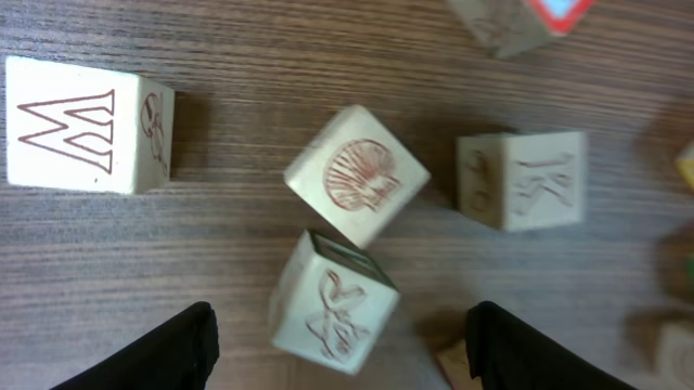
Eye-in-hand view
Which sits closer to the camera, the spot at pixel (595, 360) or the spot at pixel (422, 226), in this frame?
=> The spot at pixel (422, 226).
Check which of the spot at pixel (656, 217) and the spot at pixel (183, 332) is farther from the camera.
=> The spot at pixel (656, 217).
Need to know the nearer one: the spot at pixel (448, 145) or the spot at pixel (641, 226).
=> The spot at pixel (448, 145).
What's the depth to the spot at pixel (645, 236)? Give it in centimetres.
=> 16 cm.
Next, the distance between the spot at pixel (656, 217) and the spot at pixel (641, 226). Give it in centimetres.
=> 1 cm.
